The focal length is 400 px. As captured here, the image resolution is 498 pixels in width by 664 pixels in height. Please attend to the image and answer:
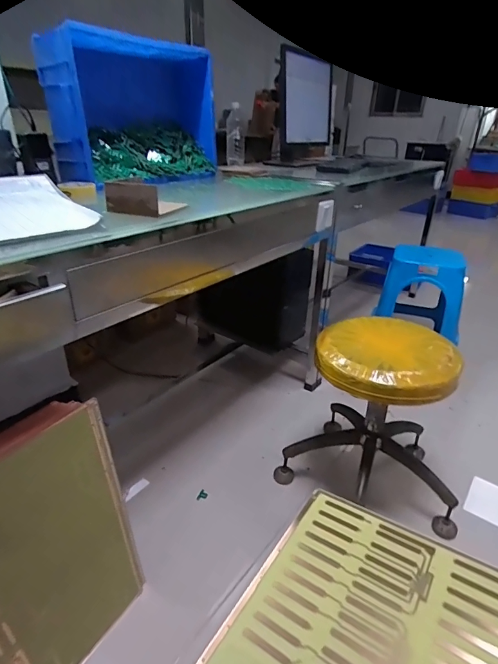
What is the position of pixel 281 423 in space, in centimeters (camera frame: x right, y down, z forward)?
(11.2, 31.3, 136.8)

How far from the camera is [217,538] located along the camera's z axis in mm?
1057

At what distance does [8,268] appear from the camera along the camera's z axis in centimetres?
58.2

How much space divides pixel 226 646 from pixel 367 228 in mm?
2388

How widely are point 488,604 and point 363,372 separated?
46.8cm

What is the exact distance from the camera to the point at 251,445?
4.082 feet

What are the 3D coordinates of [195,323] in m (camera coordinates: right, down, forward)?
(-0.246, -0.040, 1.845)

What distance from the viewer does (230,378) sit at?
4.912 feet

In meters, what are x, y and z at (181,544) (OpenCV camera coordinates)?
(-0.174, 0.547, 1.029)

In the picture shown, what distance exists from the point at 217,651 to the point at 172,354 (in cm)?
149.6

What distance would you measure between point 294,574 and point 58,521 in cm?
41.1

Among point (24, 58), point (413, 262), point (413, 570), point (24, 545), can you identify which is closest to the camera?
point (413, 570)

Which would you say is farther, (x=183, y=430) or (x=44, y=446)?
(x=183, y=430)

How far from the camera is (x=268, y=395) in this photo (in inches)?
59.18

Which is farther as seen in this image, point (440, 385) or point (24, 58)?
point (24, 58)

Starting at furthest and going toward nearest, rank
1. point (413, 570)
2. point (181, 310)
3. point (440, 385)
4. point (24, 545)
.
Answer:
point (181, 310), point (440, 385), point (24, 545), point (413, 570)

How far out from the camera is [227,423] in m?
1.327

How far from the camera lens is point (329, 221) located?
1.195 m

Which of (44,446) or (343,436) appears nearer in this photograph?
(44,446)

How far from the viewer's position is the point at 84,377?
1.613 m

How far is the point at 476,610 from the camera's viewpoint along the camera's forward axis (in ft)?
1.337

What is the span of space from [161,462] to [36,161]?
0.872 m

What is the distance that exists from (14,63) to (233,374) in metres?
1.124
